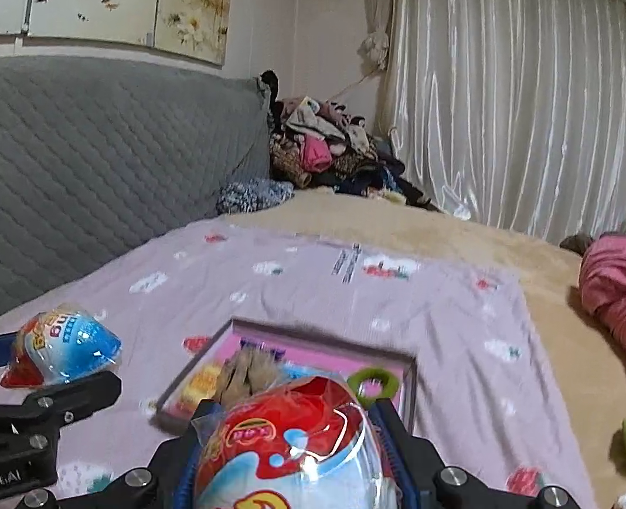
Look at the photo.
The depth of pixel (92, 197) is eighty-two centimetres.
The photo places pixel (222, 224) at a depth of one hundred eleven centimetres.
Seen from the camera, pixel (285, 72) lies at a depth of two hundred fifty-five centimetres.
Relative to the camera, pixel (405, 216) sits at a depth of one hundred fifty centimetres.
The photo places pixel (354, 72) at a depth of two hundred fifty-six centimetres.
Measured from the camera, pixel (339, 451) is six centimetres away.
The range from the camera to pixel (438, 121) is two hundred thirty-seven centimetres.
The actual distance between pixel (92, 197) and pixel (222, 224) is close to forty-two centimetres.
